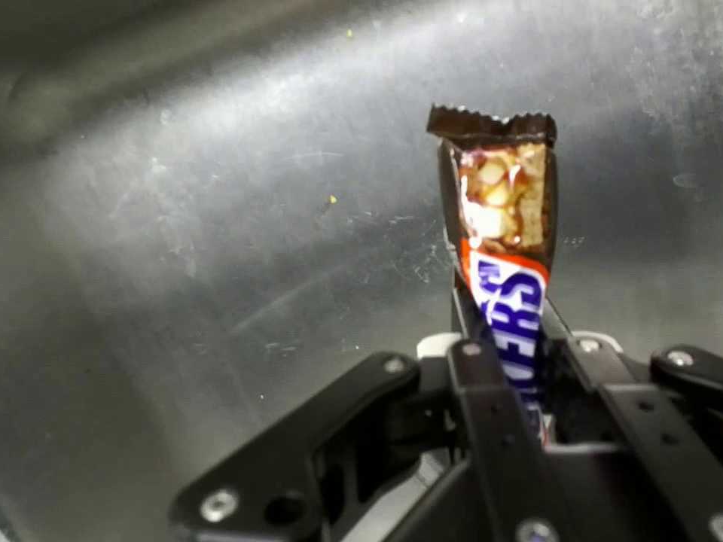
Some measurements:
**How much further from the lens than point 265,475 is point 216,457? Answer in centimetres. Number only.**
26.0

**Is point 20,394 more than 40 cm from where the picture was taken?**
No.

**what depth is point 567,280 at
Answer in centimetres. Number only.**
29.2

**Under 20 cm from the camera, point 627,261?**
No.

